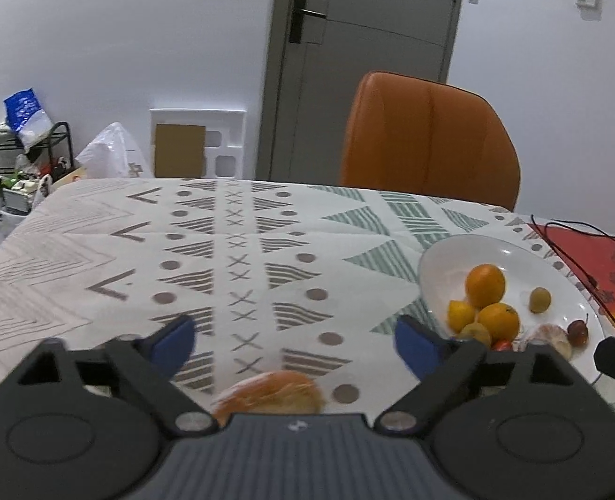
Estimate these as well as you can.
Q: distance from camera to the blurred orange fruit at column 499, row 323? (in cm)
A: about 25 cm
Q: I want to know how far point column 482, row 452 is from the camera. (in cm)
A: about 5 cm
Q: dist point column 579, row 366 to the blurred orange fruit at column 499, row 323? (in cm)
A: about 10 cm
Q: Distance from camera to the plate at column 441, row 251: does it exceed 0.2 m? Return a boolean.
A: true
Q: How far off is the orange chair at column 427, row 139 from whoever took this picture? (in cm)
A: about 71 cm
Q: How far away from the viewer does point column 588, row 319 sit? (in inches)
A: about 10 in
